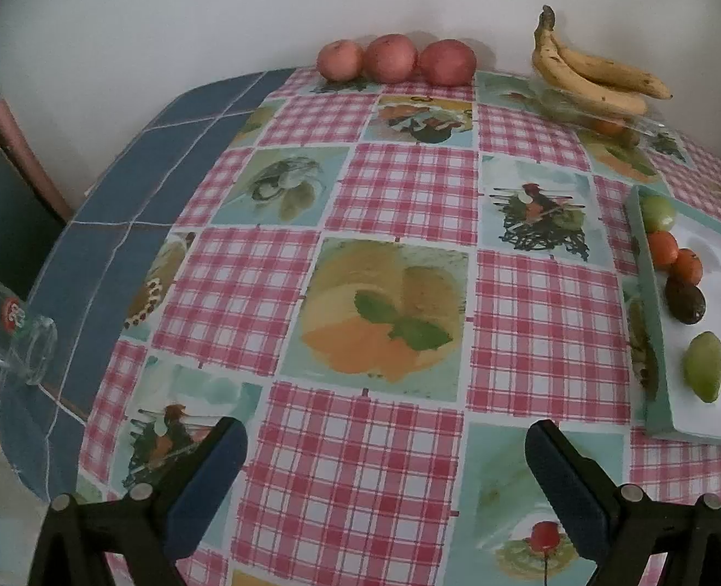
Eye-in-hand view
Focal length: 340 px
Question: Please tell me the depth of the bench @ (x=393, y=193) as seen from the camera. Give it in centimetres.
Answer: I'd say 28.8 cm.

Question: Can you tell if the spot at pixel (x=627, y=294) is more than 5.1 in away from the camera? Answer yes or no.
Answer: yes

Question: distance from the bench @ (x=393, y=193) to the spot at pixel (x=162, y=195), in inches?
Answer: Just about 11.0 in.

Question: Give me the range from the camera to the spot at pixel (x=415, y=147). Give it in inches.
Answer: About 12.5 in from the camera.

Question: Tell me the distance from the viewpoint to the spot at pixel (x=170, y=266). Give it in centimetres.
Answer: 28.3 cm, roughly.

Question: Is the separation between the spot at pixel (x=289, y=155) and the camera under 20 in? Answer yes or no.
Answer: yes

